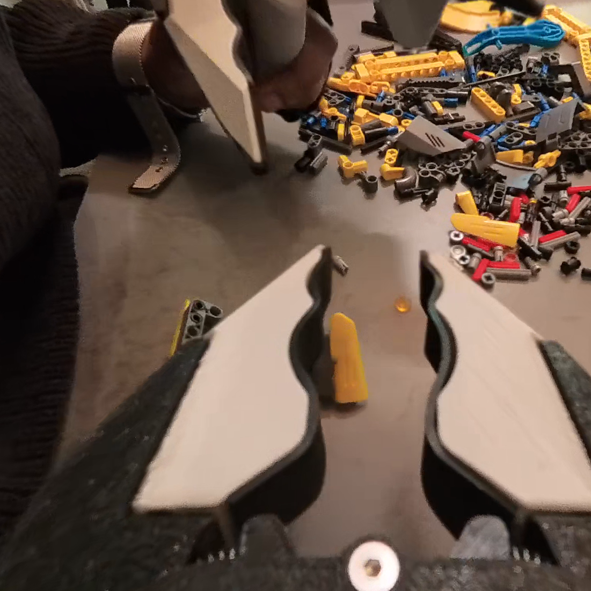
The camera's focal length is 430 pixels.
- the spot at column 275, row 177 depth from viewpoint: 29 cm.
- line length the spot at column 357, row 158 to the spot at column 275, row 177: 6 cm.
- measured depth of the spot at column 256, row 181: 29 cm.
- the spot at column 430, row 475 distance from the spot at column 526, row 576: 3 cm.
- the spot at column 578, row 414 depth (from camera): 7 cm.
- camera-nearest of the spot at column 526, row 576 and the spot at column 430, row 475: The spot at column 526, row 576.
